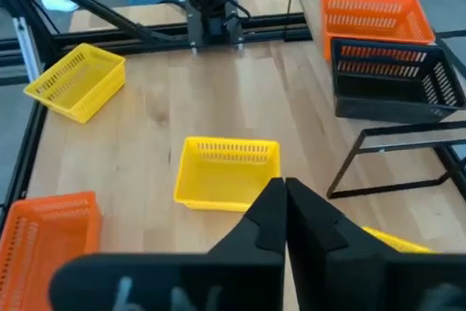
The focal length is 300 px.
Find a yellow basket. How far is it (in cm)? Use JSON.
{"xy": [75, 87], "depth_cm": 60.3}
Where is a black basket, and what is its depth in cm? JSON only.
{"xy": [396, 80], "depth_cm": 43.0}
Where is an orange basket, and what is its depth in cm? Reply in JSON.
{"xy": [53, 224], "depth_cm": 44.8}
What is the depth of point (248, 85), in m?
0.633
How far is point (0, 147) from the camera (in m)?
1.465
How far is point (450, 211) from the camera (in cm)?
48.1
